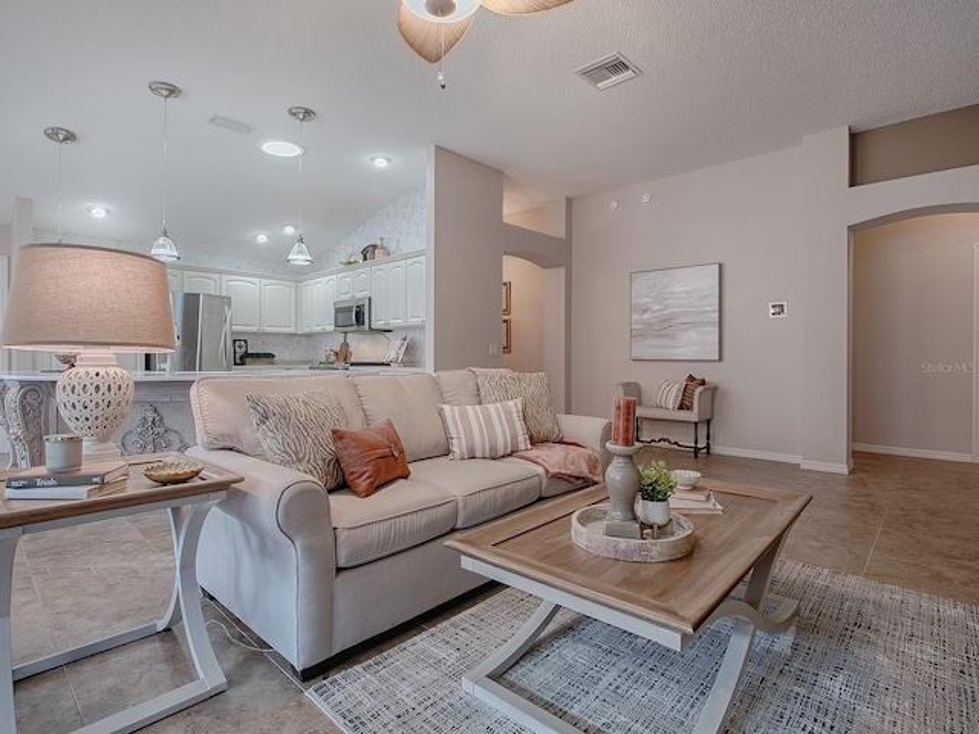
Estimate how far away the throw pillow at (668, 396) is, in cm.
552.3
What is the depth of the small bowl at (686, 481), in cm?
210.2
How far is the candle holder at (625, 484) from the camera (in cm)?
154.5
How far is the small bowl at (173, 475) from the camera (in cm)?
157.6
